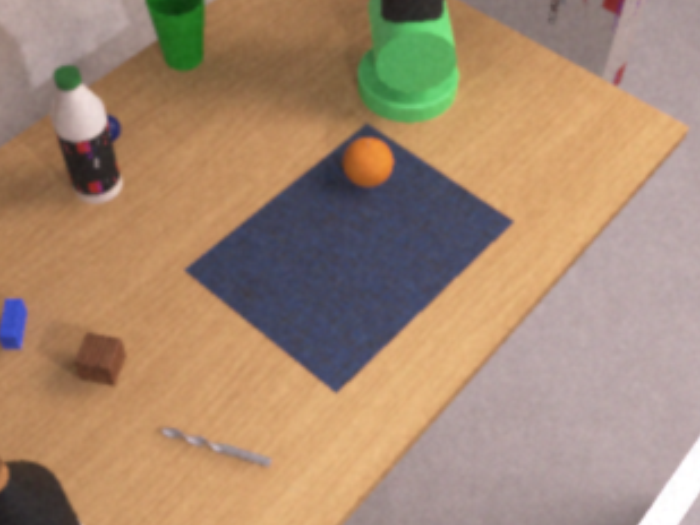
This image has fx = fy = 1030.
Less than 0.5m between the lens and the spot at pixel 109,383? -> nope
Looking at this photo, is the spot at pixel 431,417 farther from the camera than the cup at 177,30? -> nope
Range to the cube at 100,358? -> around 1.14m
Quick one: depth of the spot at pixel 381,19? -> around 1.34m
